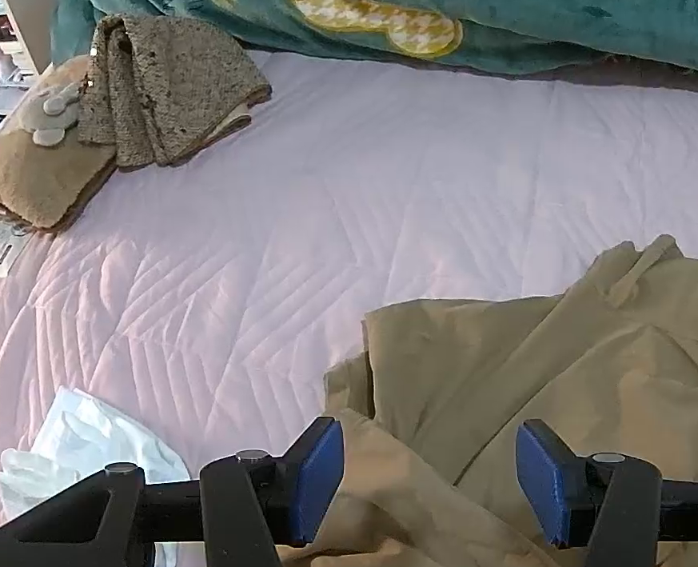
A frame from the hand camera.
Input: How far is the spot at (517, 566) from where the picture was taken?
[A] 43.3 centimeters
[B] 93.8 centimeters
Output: A
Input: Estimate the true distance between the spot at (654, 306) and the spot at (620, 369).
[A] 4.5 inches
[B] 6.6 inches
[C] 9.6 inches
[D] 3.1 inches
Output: D
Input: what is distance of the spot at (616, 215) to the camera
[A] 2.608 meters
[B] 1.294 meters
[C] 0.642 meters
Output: C
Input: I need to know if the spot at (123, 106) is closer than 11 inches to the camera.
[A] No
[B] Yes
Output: A
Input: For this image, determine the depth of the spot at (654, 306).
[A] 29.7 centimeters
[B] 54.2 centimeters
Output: B
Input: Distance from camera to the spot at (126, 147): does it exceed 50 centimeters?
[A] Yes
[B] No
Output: A
